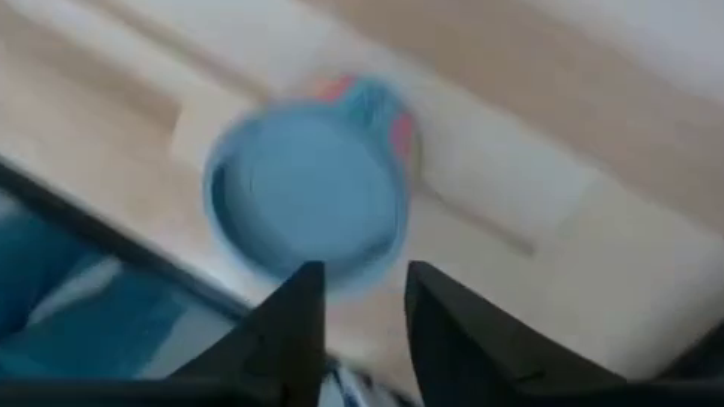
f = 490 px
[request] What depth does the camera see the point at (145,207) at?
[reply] 25.2 centimeters.
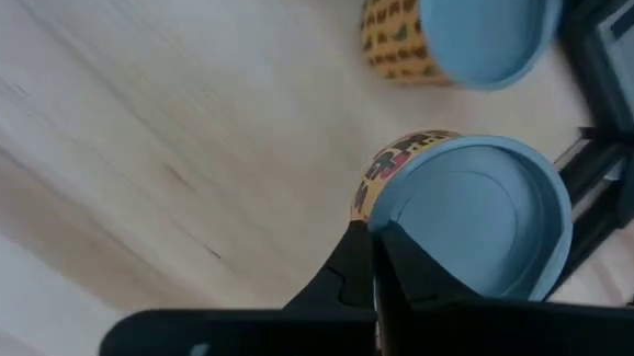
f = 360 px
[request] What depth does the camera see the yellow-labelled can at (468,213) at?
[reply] 11.7 centimeters.
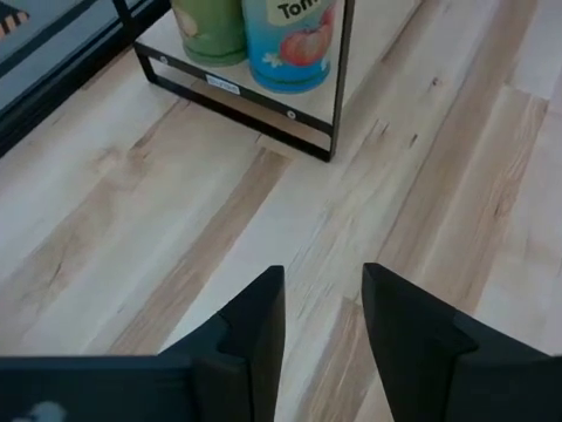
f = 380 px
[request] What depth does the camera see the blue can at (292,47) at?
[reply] 26.5 centimeters.
